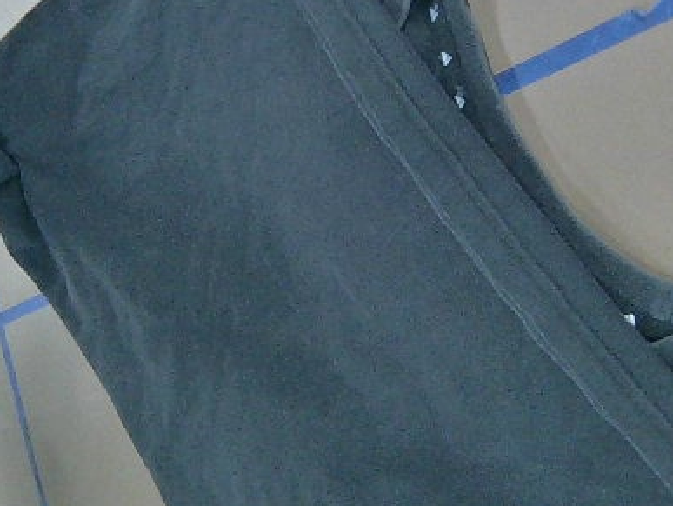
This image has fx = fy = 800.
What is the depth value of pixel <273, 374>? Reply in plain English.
The distance from the camera to pixel <273, 374> is 434 millimetres.
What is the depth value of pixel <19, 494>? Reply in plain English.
The distance from the camera to pixel <19, 494> is 644 millimetres.
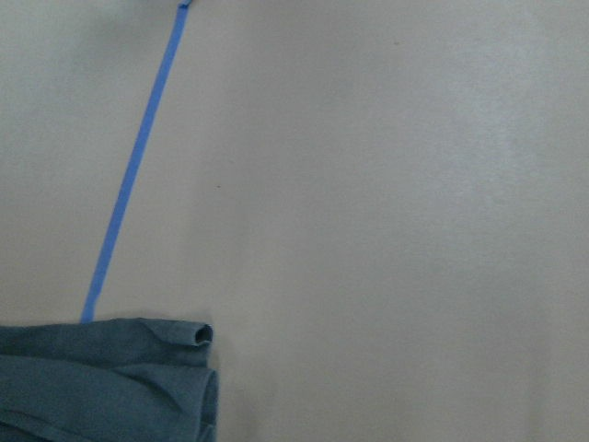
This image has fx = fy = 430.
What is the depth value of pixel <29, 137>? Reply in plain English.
The distance from the camera to pixel <29, 137> is 357 millimetres.
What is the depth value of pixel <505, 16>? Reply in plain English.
The distance from the camera to pixel <505, 16> is 323 millimetres.
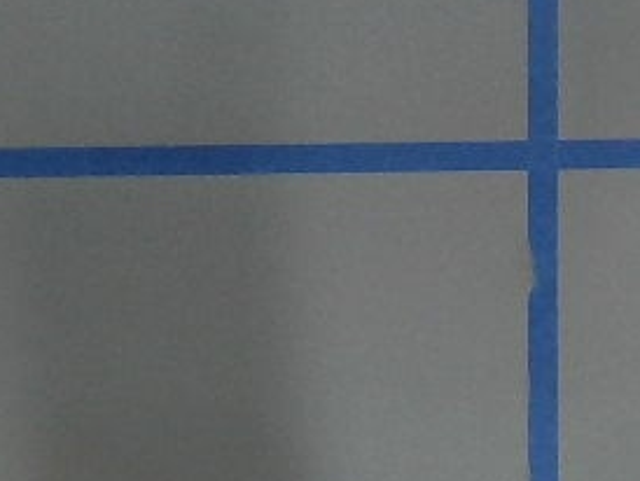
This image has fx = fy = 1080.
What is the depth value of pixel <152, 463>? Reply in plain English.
The distance from the camera to pixel <152, 463> is 371 millimetres.
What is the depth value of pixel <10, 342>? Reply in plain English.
The distance from the camera to pixel <10, 342> is 375 millimetres.
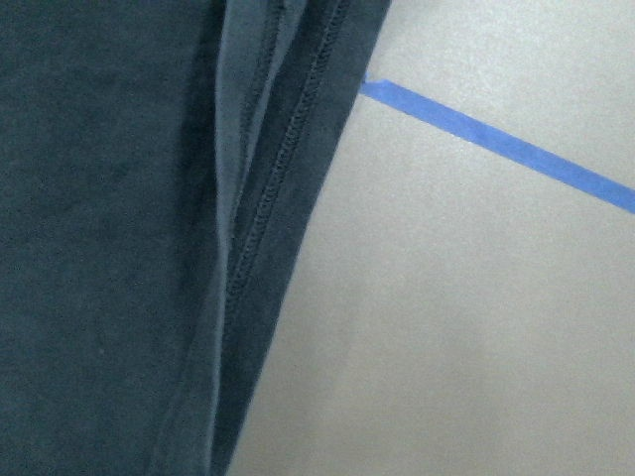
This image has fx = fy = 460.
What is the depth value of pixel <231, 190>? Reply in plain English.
The distance from the camera to pixel <231, 190> is 165 millimetres.
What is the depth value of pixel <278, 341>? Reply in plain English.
The distance from the camera to pixel <278, 341> is 172 millimetres.
